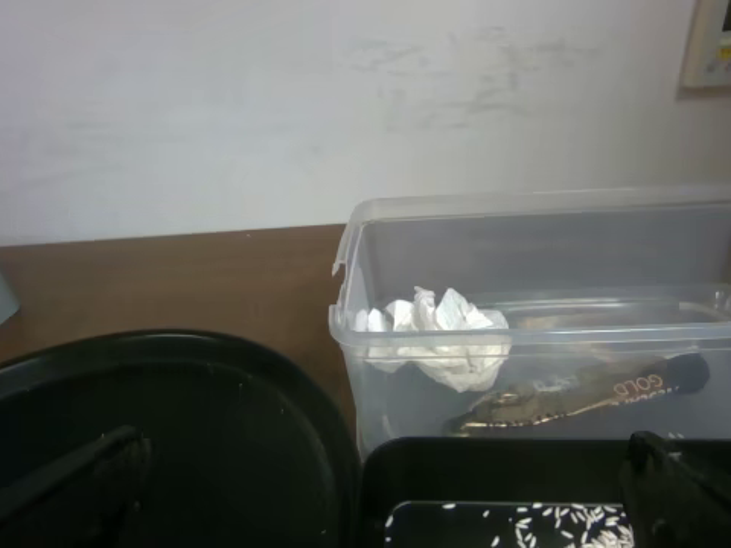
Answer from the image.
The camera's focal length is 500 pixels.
How far does the tub seen at (x=585, y=229) lie from the point of view of this shot? No need to be exact.

40 cm

Guess how far the spot at (x=434, y=311) is from the lens. No need to be exact.

34 cm

What is the true 3D distance from the tub seen at (x=585, y=229) to the spot at (x=127, y=133)? No need to be exact.

51 cm

If I drew a straight line from the spot at (x=434, y=311) to the spot at (x=38, y=99), how long would it be? No need to be exact.

53 cm

Of the two, the spot at (x=553, y=261) and the spot at (x=38, y=99), which is closest to the camera?

The spot at (x=553, y=261)

Depth estimate for the spot at (x=690, y=131), please. No need to be exact.

57 cm

Camera distance of the spot at (x=110, y=288)? No need to be exact.

53 cm

